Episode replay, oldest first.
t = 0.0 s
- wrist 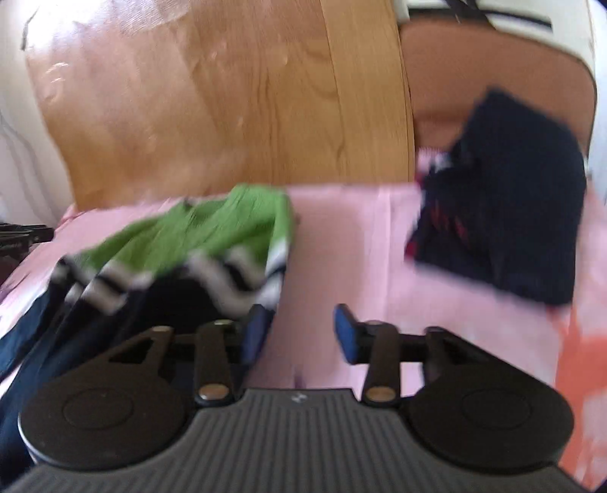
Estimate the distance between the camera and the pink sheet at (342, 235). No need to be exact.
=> roughly 25 cm
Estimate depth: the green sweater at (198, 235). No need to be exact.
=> roughly 30 cm
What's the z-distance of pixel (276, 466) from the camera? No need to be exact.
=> roughly 4 cm
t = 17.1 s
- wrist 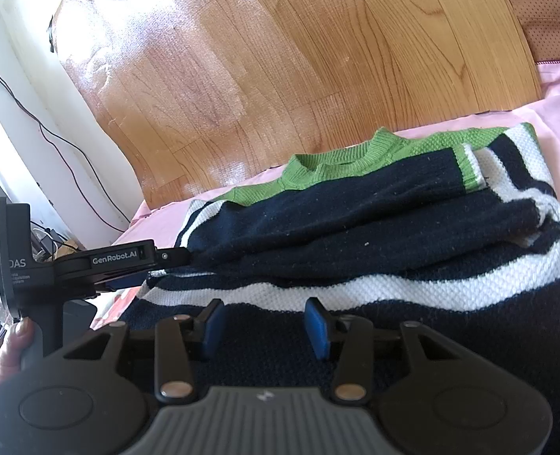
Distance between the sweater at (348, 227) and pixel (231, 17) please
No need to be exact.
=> roughly 35 cm
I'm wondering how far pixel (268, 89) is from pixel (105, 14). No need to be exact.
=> roughly 34 cm
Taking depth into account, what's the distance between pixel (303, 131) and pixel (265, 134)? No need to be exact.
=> roughly 6 cm
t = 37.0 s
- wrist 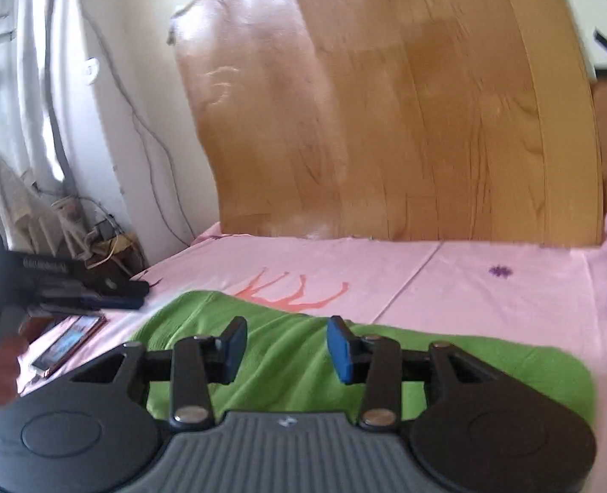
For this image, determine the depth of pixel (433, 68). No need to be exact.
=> roughly 39 cm
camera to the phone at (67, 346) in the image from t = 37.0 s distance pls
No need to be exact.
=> roughly 39 cm
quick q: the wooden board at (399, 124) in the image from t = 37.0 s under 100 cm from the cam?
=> yep
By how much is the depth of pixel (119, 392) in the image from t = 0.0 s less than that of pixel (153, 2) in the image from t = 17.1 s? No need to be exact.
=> 29 cm
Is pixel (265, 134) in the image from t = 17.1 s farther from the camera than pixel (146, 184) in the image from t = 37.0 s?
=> nope
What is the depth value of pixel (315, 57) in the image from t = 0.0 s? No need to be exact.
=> roughly 29 cm
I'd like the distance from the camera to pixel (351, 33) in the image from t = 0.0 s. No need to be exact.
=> roughly 26 cm
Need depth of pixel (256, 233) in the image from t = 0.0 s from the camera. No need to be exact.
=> roughly 28 cm
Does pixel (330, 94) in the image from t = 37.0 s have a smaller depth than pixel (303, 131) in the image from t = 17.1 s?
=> nope
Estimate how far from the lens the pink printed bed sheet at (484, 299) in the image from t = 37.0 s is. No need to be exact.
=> roughly 32 cm
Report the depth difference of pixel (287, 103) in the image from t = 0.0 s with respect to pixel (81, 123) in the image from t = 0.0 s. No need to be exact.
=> roughly -8 cm
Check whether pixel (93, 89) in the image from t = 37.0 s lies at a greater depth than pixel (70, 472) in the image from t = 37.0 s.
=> yep
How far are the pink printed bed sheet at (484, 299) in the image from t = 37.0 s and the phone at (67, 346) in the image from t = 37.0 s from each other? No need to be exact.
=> roughly 60 cm
